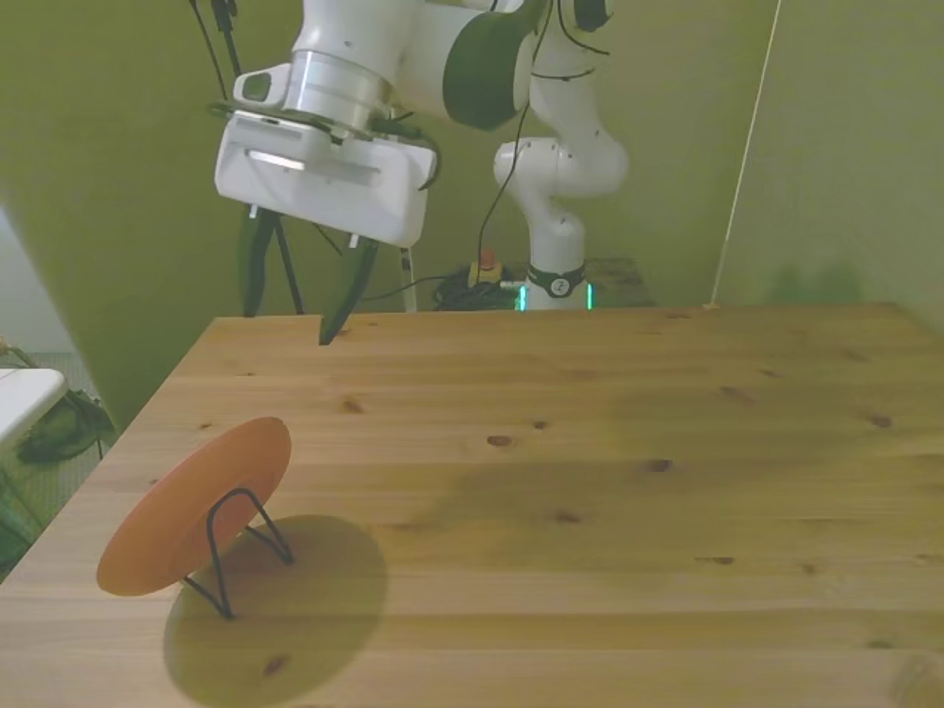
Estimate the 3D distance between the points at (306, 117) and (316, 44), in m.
0.052
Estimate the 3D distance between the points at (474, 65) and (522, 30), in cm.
5.7
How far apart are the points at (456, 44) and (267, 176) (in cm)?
19.5
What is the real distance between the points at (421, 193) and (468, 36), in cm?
14.4
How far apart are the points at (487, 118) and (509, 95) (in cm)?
2.8
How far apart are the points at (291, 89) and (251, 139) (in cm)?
7.4
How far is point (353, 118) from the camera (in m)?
0.451
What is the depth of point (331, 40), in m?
0.435
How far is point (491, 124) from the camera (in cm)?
52.9
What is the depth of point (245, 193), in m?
0.501
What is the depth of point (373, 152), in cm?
45.1
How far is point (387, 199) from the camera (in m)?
0.450
